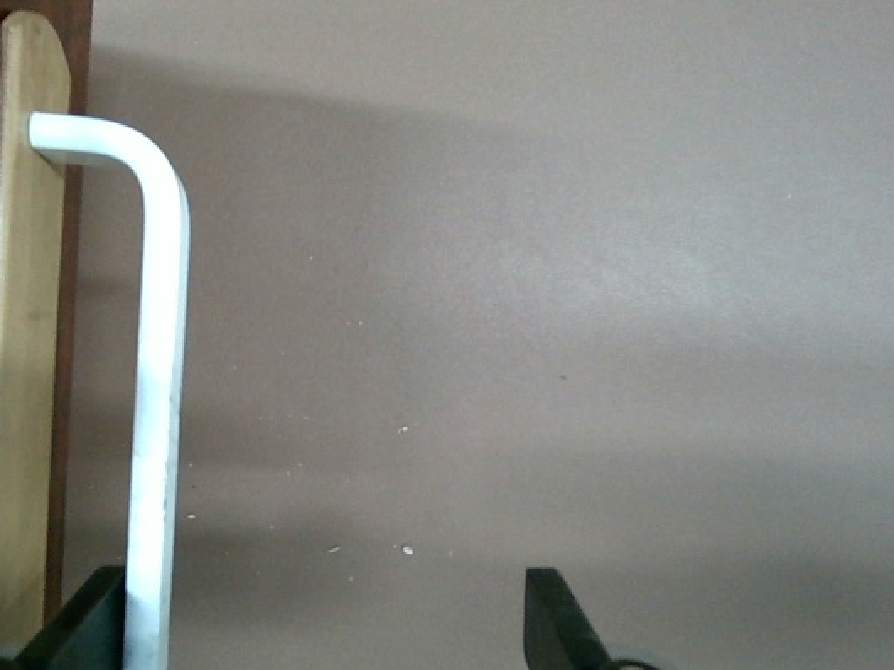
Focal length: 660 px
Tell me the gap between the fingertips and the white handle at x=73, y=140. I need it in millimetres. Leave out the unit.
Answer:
122
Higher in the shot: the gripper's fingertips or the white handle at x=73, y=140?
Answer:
the white handle at x=73, y=140
